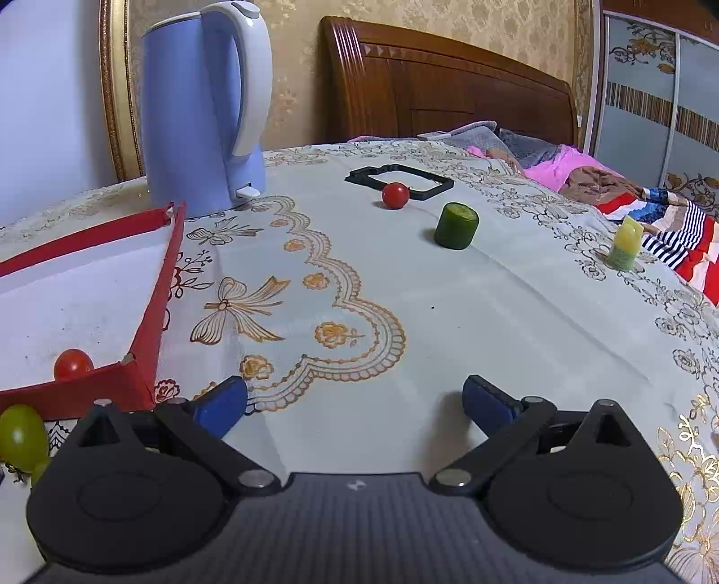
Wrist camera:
from the camera's view, the cherry tomato seen at column 73, row 364 is, relative to the green cucumber chunk, on the left.
Considering only the image's vertical axis, the way the cherry tomato seen at column 73, row 364 lies from the blue kettle is down.
In this photo, the way the blue kettle must go, left or right, to reach the green cucumber chunk is right.
the blue kettle is the destination; in depth from the camera, the cherry tomato seen at column 73, row 364 goes farther
the depth move for the green cucumber chunk to reach the cherry tomato seen at column 73, row 364, relative to the camera, is closer
Sliding the blue kettle over to the green cucumber chunk would move it in the image in this vertical direction: down.
